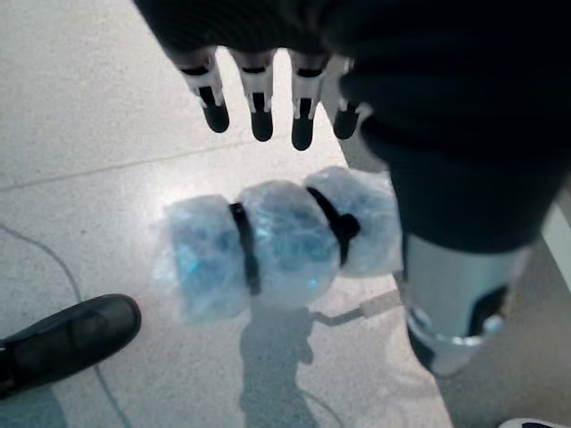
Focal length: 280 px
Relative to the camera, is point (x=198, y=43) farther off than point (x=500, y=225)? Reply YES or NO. YES.
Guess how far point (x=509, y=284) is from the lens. 74 millimetres.
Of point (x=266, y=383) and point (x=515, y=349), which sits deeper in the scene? Point (x=515, y=349).
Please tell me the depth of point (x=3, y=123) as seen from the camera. Somewhere near 398 millimetres.
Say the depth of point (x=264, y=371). Around 374 millimetres.
